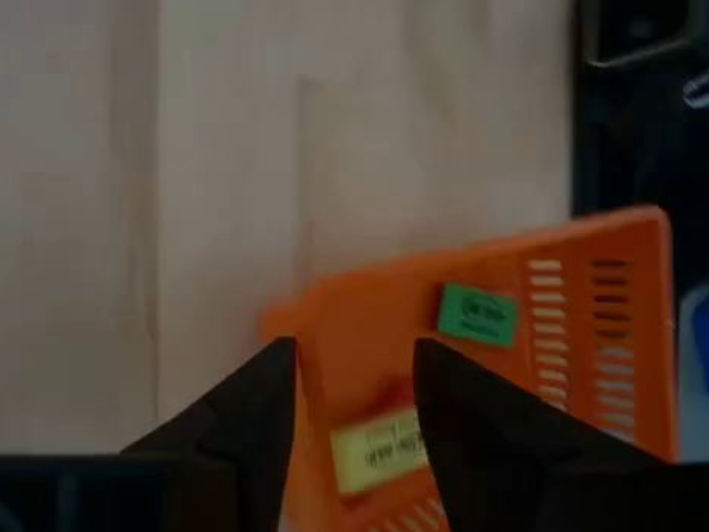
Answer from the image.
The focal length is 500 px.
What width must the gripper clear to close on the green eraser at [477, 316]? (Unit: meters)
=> 0.020 m, roughly.
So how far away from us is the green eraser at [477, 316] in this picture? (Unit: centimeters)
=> It's roughly 20.5 cm from the lens.
